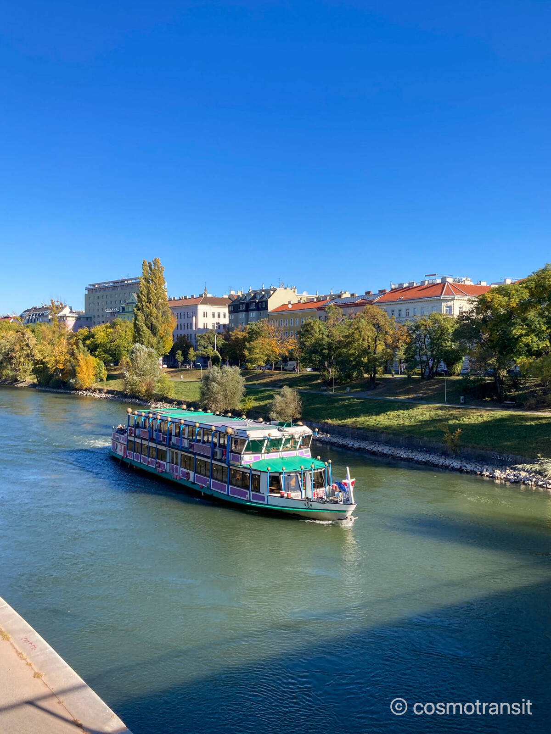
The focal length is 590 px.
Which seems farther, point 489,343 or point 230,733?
point 489,343

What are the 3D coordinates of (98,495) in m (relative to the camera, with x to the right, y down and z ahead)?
(-9.22, 6.71, 30.48)

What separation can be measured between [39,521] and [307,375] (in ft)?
165

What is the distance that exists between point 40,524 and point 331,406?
114 ft

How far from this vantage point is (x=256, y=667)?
1468cm

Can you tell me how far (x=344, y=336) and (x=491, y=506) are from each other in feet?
110

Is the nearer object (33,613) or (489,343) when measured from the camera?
(33,613)

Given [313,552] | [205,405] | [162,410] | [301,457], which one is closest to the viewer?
[313,552]

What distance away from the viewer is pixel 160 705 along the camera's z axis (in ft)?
43.0

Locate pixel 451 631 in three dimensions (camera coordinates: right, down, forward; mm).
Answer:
(5024, 7552, 16703)

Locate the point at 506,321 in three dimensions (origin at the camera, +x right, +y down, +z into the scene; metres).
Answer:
(17.52, -3.46, 44.38)

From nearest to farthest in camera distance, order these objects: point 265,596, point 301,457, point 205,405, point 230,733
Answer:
point 230,733 → point 265,596 → point 301,457 → point 205,405

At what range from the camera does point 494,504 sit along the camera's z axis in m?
29.2

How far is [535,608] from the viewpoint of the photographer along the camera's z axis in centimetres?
1812

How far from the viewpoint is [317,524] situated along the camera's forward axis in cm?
2603

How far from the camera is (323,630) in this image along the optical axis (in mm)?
16562

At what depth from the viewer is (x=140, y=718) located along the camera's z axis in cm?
1262

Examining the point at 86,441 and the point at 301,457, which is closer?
the point at 301,457

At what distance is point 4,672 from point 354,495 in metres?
21.4

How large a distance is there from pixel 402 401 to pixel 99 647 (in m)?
39.9

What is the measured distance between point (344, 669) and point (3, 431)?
40.9 metres

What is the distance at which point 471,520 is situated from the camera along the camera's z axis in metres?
26.5

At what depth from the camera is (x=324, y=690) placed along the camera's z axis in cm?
1388
